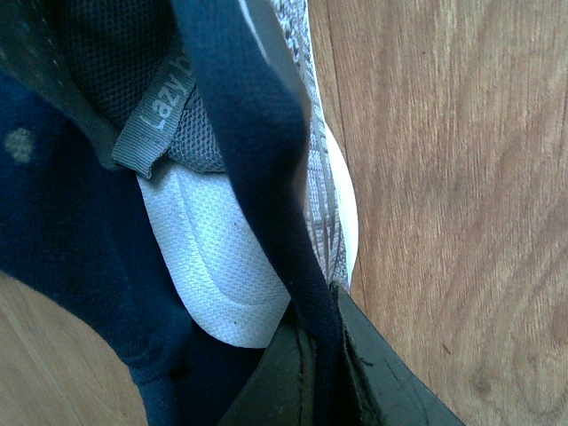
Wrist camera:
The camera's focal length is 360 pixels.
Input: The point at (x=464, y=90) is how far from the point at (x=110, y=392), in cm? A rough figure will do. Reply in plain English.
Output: The point at (x=464, y=90) lies at a distance from the point at (x=110, y=392) of about 37 centimeters.
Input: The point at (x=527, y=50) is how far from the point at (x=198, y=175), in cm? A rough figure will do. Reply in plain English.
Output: The point at (x=527, y=50) lies at a distance from the point at (x=198, y=175) of about 12 centimeters.
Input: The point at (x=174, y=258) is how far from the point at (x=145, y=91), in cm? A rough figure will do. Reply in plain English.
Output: The point at (x=174, y=258) lies at a distance from the point at (x=145, y=91) of about 6 centimeters.
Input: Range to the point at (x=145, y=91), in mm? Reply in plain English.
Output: Along the camera's viewing axis, the point at (x=145, y=91) is 129 millimeters out.
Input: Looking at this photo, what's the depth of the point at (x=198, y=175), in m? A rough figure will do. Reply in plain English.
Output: In camera coordinates, the point at (x=198, y=175) has a depth of 0.14 meters.
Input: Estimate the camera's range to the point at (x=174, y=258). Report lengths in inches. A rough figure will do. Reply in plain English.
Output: The depth of the point at (x=174, y=258) is 6 inches.
